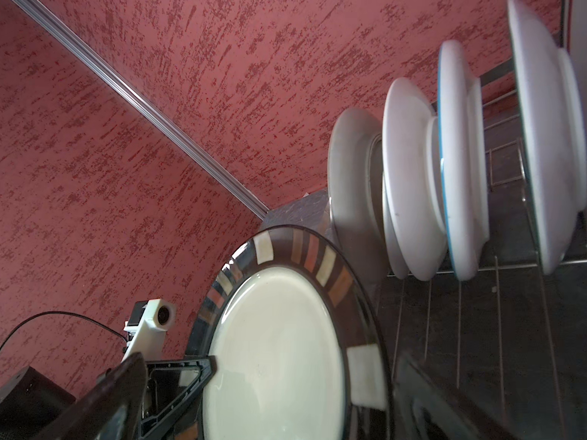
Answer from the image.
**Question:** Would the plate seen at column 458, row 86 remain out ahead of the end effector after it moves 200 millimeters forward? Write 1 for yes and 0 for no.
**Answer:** 0

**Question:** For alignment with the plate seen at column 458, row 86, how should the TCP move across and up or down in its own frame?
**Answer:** 132 millimeters to the right, 86 millimeters up

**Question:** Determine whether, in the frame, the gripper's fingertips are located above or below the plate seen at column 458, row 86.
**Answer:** below

